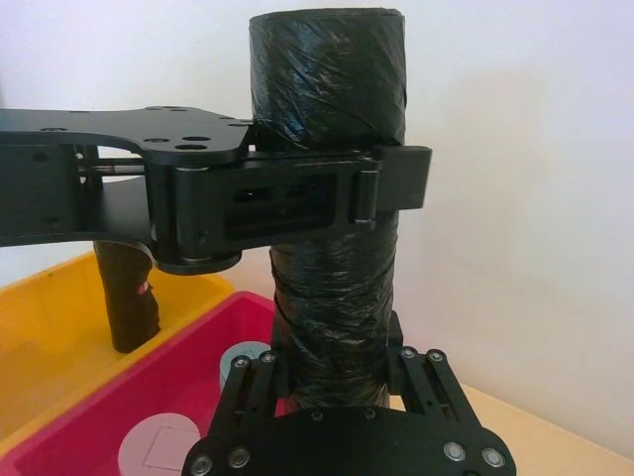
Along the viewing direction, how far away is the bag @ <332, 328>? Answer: The estimated depth of the bag @ <332, 328> from the camera is 0.138 m.
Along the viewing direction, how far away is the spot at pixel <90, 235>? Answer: The estimated depth of the spot at pixel <90, 235> from the camera is 0.088 m.
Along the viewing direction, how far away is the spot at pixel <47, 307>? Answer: The estimated depth of the spot at pixel <47, 307> from the camera is 0.418 m.
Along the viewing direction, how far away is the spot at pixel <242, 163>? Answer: The estimated depth of the spot at pixel <242, 163> from the camera is 0.095 m.
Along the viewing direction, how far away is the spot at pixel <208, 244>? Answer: The estimated depth of the spot at pixel <208, 244> from the camera is 0.096 m.
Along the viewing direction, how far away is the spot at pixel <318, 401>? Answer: The estimated depth of the spot at pixel <318, 401> from the camera is 0.148 m.
